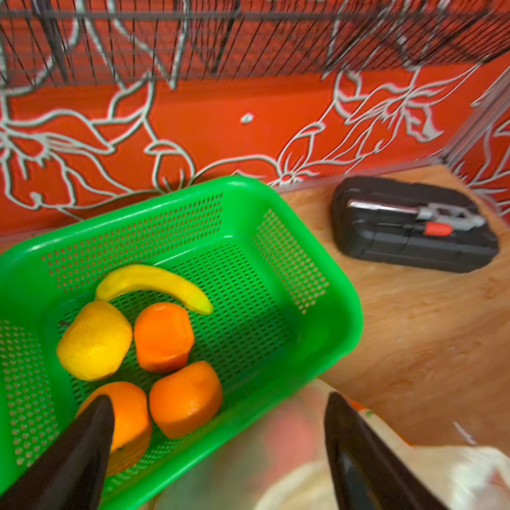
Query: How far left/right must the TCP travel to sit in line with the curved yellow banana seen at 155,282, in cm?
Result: For the curved yellow banana seen at 155,282: 8 centimeters left.
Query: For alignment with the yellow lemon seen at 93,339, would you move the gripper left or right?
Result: I'm going with left.
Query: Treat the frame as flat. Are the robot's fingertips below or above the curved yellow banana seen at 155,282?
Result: In the frame, the robot's fingertips are below the curved yellow banana seen at 155,282.
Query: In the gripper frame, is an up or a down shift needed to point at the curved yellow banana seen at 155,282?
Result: To aim directly at the curved yellow banana seen at 155,282, the end effector must shift, in its own frame, down.
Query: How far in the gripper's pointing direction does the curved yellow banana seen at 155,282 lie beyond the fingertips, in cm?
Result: 26 centimeters along the approach axis.
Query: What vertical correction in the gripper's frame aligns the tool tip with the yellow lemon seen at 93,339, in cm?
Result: The gripper's vertical error to the yellow lemon seen at 93,339, expressed in its own frame, is 12 centimeters down.
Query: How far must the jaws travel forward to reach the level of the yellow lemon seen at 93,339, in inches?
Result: Estimated 6 inches.
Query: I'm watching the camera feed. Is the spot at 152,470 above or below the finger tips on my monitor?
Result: The spot at 152,470 appears below the finger tips in the image.
